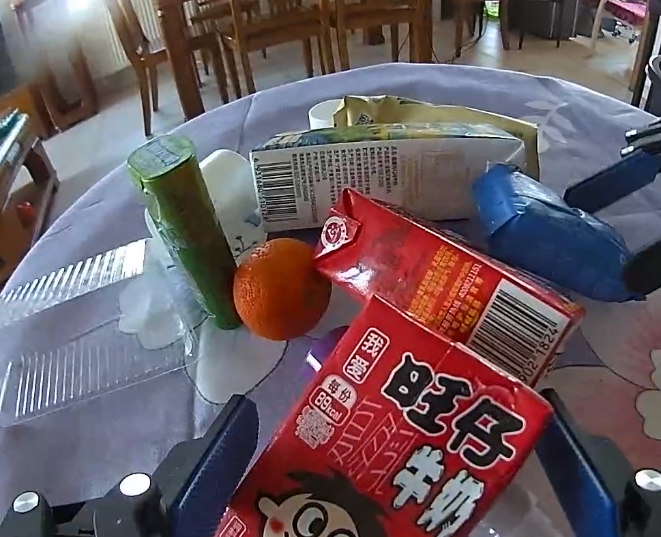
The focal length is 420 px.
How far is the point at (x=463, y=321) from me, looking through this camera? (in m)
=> The camera is 0.106 metres from the point at (x=463, y=321).
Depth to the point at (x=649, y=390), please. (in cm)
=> Somewhere near 11.7 centimetres.
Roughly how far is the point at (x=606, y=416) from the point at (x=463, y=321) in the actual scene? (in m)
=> Close to 0.070 metres.
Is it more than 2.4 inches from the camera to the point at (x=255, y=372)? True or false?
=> true
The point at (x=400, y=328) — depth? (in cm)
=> Depth: 9.0 centimetres.
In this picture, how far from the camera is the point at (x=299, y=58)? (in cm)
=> 257.0 centimetres.
